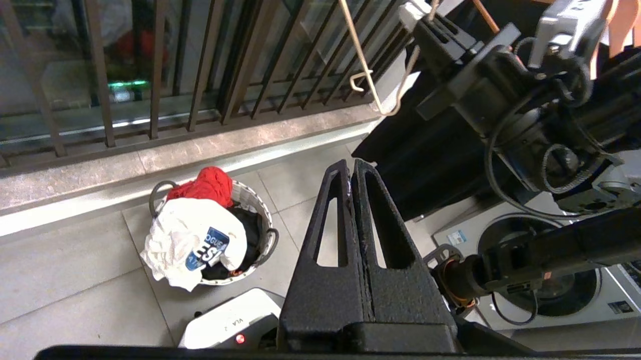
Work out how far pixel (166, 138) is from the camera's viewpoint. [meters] About 1.142 m
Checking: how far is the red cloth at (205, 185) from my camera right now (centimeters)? About 107.8 cm
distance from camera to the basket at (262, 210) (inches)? About 46.0 in
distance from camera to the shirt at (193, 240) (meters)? About 0.923 m
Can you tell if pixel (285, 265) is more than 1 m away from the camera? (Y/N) Y
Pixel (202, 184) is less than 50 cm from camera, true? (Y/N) N
